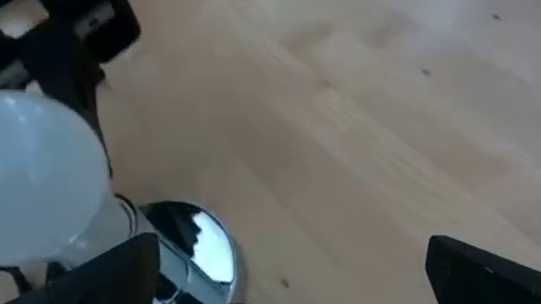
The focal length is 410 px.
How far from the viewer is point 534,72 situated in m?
0.260

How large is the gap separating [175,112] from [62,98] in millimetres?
116

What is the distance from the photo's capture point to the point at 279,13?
1.152 feet

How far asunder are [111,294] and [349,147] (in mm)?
205

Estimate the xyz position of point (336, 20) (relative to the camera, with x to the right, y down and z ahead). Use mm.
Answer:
(52, -103, 331)

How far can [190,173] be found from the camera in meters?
0.276

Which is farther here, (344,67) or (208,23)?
(208,23)

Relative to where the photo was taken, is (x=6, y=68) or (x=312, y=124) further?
(x=312, y=124)

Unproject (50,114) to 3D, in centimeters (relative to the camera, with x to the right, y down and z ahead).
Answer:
(-8.1, -1.4, 14.9)

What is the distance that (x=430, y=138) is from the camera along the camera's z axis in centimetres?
24.9

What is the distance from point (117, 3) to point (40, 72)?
0.060m

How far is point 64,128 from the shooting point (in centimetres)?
15.0

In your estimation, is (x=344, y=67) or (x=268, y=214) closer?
(x=268, y=214)

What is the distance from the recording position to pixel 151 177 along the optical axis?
0.281 metres

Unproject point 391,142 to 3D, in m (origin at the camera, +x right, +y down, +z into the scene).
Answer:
(0.074, -0.005, 0.256)

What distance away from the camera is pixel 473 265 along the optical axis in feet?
0.283

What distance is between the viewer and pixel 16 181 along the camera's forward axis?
5.54 inches

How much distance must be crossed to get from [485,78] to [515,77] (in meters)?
0.017

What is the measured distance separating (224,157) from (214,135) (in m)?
0.022

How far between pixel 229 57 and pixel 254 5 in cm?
6.2

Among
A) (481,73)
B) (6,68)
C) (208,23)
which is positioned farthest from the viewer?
(208,23)

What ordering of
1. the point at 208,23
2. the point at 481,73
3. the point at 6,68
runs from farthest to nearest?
the point at 208,23
the point at 481,73
the point at 6,68

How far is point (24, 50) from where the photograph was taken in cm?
21.4
